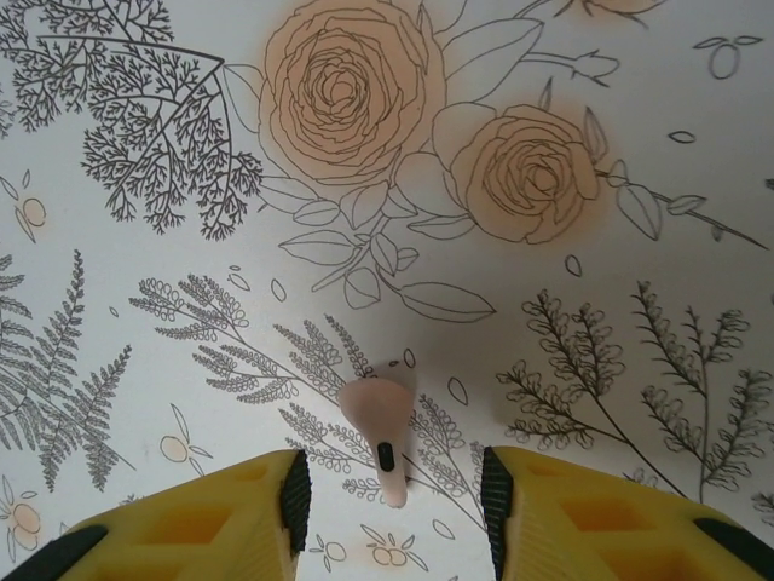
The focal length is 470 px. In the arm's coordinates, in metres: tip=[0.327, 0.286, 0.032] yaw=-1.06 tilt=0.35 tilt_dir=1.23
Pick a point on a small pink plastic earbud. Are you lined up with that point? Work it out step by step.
Small pink plastic earbud: at (377, 406)
Where the gripper would land: (404, 451)
Gap right in the picture ≈ -0.007 m
Gap up in the picture ≈ 0.008 m
Picture right, in the arm's axes = (cos(yaw), sin(yaw)) = (cos(-1.06), sin(-1.06)) = (0.489, -0.872)
Picture up, in the arm's axes = (-sin(yaw), cos(yaw)) = (0.872, 0.489)
Move = gap right · picture right + gap up · picture up = -0.007 · (0.489, -0.872) + 0.008 · (0.872, 0.489) = (0.004, 0.010) m
Goal = tip + move = (0.327, 0.286) + (0.004, 0.010) = (0.331, 0.296) m
Length of the move = √(0.004² + 0.010²) = 0.011 m
Lined up (within 0.02 m)? 0.011 < 0.02, so yes
